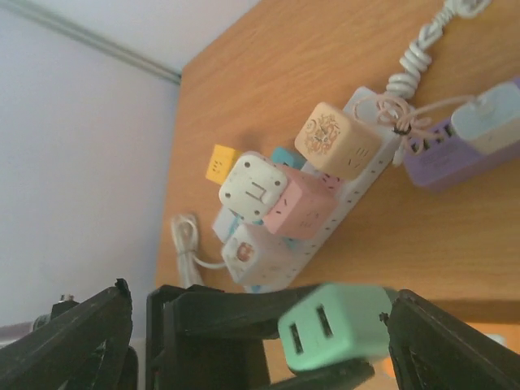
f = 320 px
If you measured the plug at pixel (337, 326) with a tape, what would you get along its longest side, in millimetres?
43 millimetres

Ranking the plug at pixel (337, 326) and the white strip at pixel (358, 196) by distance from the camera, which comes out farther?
the white strip

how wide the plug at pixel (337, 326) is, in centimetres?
2.9 centimetres

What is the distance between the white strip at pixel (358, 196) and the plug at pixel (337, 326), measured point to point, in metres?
0.256 metres

